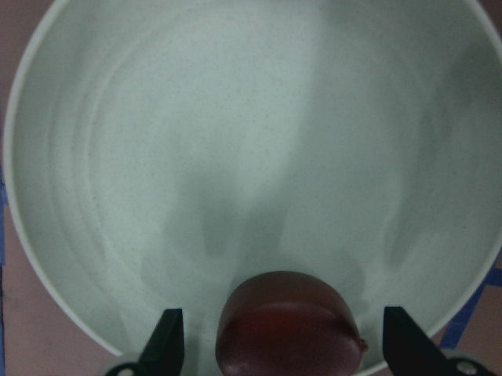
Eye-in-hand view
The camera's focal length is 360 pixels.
Operator: Compute the distance between the fingertips and the plate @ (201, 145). Answer in a sentence.
Robot: The gap between the jaw tips and the plate is about 8.4cm.
